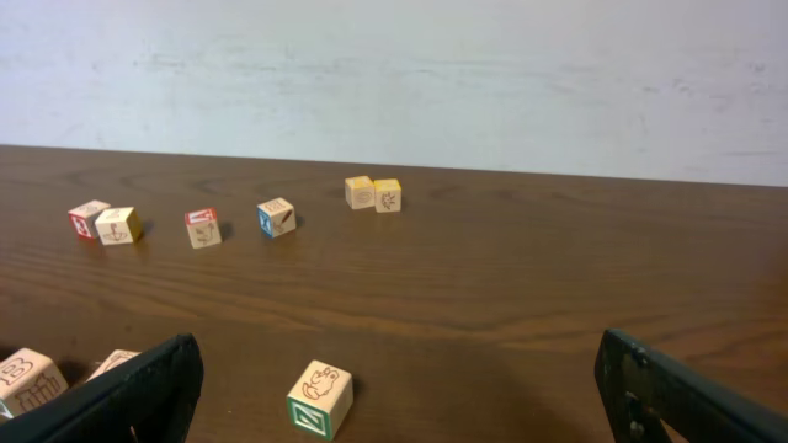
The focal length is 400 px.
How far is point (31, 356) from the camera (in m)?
0.261
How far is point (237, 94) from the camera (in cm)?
57.7
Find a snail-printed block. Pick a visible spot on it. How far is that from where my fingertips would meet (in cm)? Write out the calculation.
Where the fingertips would meet: at (389, 366), depth ≈ 9.5 cm
Snail-printed block: at (321, 393), depth ≈ 24.3 cm
Forward = object depth − fingertip depth = 24.3 − 9.5 = 14.8 cm
Right of the fingertips ≈ -4.1 cm
Down from the fingertips ≈ 7.1 cm
Total distance = √(forward² + right² + down²) = √(14.8² + (-4.1)² + 7.1²) = 16.9 cm
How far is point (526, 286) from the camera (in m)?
0.374
